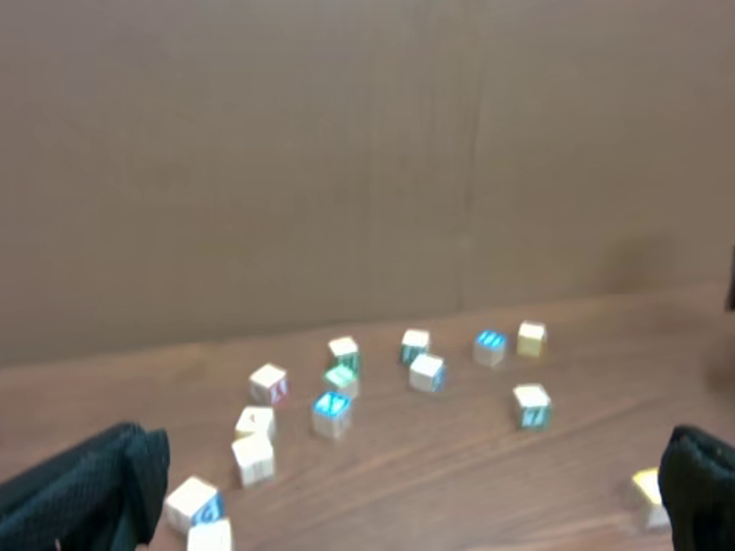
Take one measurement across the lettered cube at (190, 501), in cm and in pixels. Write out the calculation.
Physical span ~ 3.9 cm
Opposite edges: (181, 483), (202, 524)
Span in pixels = sqrt((202 - 181)**2 + (524 - 483)**2) = 46 px
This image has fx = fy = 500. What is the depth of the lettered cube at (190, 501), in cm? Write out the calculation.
Distance = focal length * physical span / span in pixels = 500 * 3.9 / 46 = 42.4 cm
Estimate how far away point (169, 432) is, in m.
0.52
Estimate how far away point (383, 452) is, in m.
0.50
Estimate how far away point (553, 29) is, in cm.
63.3
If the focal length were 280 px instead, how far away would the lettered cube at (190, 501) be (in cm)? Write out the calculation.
Distance = focal length * physical span / span in pixels = 280 * 3.9 / 46 = 23.7 cm
